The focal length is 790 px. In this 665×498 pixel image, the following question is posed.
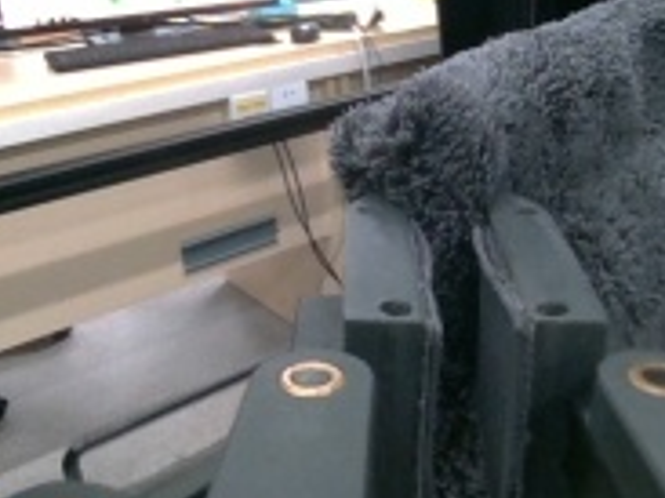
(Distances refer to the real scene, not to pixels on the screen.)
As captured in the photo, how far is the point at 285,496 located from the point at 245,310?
2065 mm

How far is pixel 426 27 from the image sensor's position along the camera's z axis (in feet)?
5.374

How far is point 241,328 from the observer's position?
6.616ft

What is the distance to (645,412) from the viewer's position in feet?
0.216

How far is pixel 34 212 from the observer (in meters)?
1.332

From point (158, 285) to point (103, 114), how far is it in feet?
1.179

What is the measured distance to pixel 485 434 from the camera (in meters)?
0.094

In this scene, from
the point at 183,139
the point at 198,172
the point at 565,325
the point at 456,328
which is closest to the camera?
the point at 565,325

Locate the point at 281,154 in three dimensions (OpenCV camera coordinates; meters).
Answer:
(-0.100, -0.189, 1.570)

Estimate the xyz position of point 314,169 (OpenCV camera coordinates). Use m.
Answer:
(-0.036, -0.166, 1.622)

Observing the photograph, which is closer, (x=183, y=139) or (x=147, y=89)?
(x=183, y=139)

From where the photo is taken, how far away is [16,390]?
5.990 feet

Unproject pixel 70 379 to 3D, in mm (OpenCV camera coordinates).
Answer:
(-604, 301, 1864)

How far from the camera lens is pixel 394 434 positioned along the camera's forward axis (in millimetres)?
83

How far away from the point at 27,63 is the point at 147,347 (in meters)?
0.766

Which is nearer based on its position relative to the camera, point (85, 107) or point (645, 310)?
point (645, 310)

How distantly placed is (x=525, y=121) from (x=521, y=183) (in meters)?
0.010

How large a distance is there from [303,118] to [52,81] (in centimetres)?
49.9

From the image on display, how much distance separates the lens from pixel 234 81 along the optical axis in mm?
1418

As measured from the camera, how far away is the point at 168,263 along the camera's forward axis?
1.503m

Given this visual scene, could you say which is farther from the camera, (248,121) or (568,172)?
(248,121)

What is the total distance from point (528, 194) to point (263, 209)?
4.850ft

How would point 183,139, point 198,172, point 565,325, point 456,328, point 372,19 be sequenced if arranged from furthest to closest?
point 372,19, point 198,172, point 183,139, point 456,328, point 565,325
